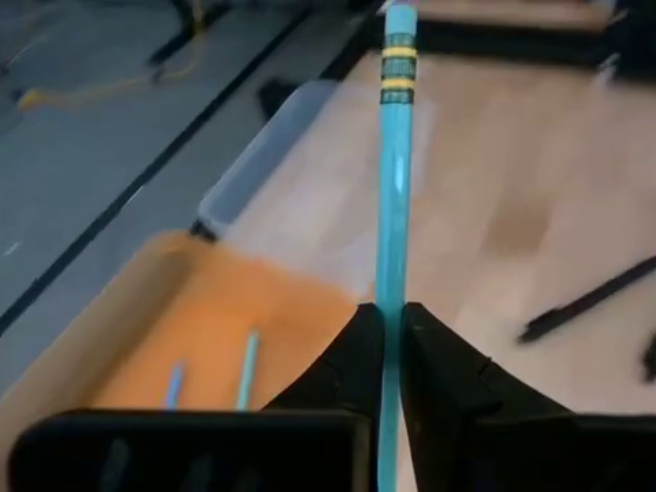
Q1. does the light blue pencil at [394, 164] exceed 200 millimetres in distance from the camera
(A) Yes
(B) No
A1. (B) No

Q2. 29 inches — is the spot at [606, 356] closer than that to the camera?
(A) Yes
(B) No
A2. (A) Yes

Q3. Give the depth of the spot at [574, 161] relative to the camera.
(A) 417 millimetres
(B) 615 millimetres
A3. (A) 417 millimetres

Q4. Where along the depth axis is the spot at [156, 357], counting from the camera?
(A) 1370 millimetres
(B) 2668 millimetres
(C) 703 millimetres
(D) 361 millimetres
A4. (D) 361 millimetres

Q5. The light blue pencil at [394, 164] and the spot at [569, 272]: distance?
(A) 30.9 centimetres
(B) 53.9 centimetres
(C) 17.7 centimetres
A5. (A) 30.9 centimetres

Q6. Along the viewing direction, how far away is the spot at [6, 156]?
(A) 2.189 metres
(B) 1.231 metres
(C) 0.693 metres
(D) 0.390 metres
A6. (A) 2.189 metres

